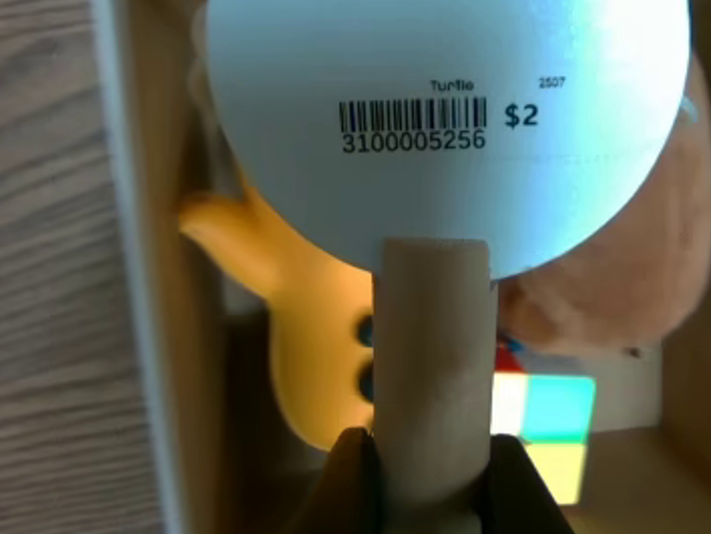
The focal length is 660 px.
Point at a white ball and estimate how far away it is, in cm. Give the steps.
Pixel: (446, 57)
Endpoints: (209, 72), (685, 72)
Apparent span = 685 − 209 = 476 px
Actual span ≈ 5.5 cm
Depth = focal length × actual span ÷ apparent span = 660 × 5.5 ÷ 476 = 7.6 cm
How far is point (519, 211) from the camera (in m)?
0.08
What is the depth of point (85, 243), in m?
0.24
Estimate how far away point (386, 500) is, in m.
0.08
